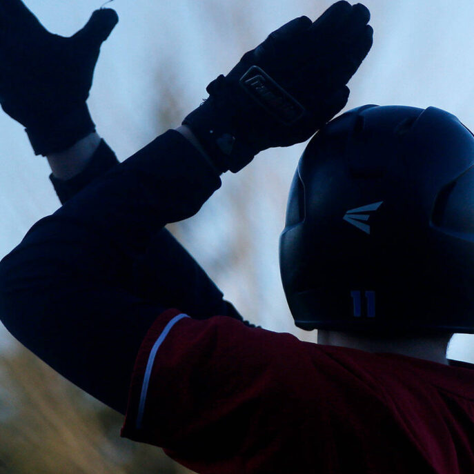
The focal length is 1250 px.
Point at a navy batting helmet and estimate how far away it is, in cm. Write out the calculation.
Location: (394, 226)
Edges: (368, 105), (417, 332)
Span in pixels = sqrt((417 - 368)^2 + (332 - 105)^2) = 232 px
Physical span ≈ 23.1 cm
Depth = focal length * physical span / span in pixels = 1250 * 23.1 / 232 = 124.5 cm
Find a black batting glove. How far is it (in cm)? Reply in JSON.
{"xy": [27, 57], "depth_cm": 122.3}
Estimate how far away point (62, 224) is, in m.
1.099
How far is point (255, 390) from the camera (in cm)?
100.5
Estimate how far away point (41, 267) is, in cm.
107.0
